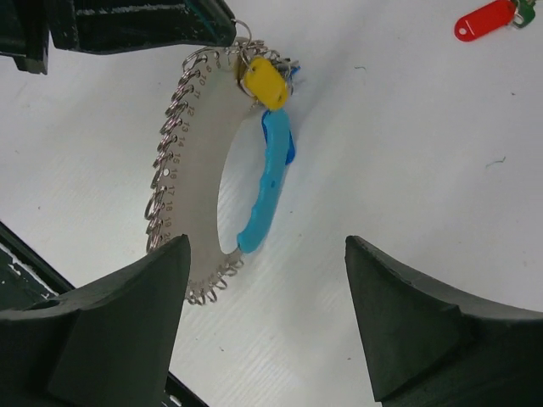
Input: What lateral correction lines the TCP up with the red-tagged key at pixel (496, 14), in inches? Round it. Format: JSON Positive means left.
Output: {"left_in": -7}
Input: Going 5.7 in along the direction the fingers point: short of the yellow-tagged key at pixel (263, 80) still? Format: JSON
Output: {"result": false}
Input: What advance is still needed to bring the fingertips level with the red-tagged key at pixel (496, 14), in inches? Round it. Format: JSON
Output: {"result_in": 8}
